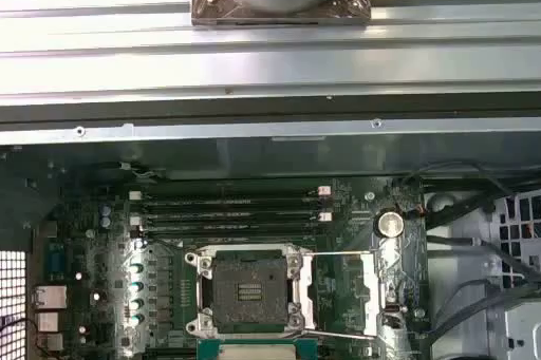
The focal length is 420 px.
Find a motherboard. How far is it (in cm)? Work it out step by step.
Location: (166, 265)
Edges: (37, 302), (427, 302)
Size in pixels = 427 − 37 = 390 px
Real size ≈ 30.1 cm
Depth = focal length × real size ÷ size in pixels = 420 × 30.1 ÷ 390 = 32.4 cm
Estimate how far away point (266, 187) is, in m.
0.34
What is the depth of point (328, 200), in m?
0.33
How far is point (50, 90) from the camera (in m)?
0.38
